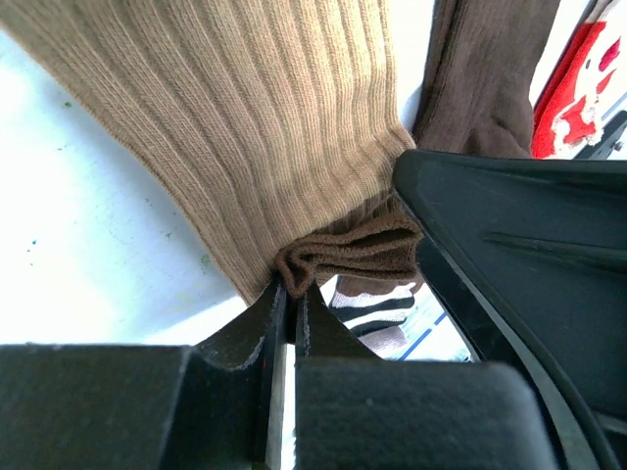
[request] Depth of the spot at (x=289, y=20) from the viewer, in cm? Tell me briefly.
[reply] Approximately 9.1 cm.
[request] Would the spot at (x=73, y=340) be more than 20 cm from the camera in this shot? True or false?
[reply] false
[request] the depth at the spot at (x=611, y=38), in cm? Tell me briefly.
[reply] Roughly 21.2 cm from the viewpoint.
[request] Measure how far the spot at (x=289, y=20) and the spot at (x=568, y=255) are from each other. Report lengths in cm. Tell me briefly.
[reply] That's roughly 9.5 cm.
[request] Give the depth of the spot at (x=546, y=402) relative to the camera. Report lengths in cm. Tell me briefly.
[reply] Close to 9.9 cm.
[request] Compute the depth of the spot at (x=582, y=278) in camera coordinates. Report lengths in cm. Tell me briefly.
[reply] The camera is 10.3 cm from the spot at (x=582, y=278).
[request] Tell me whether the spot at (x=568, y=255) is closer to the camera than the spot at (x=468, y=117). True or false?
[reply] true
